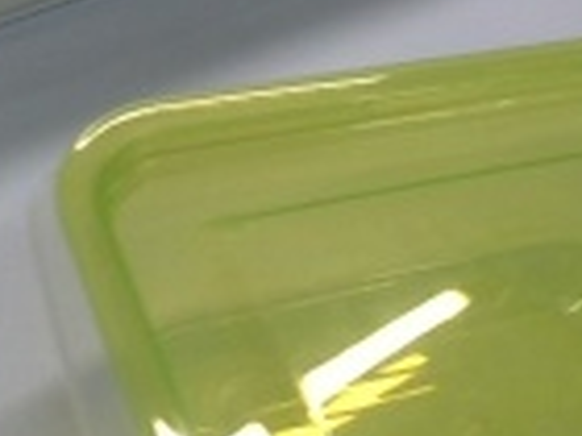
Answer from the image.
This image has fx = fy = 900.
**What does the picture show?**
It shows a close-up of the rounded corner of a shiny, translucent yellow-green plastic object, likely a container or lid, on a grey surface.

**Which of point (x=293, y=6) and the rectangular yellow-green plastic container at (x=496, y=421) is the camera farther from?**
point (x=293, y=6)

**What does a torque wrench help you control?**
How tightly a bolt is turned

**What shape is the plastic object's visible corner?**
Rounded

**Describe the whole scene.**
A translucent yellow-green plastic object with a raised rim fills most of the slightly blurry view. Bright white and yellow reflections shine on it near the bottom. The surface around it is pale grey, with a darker shaded area toward the upper left.

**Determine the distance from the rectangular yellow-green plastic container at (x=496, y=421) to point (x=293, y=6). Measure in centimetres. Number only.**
13.5

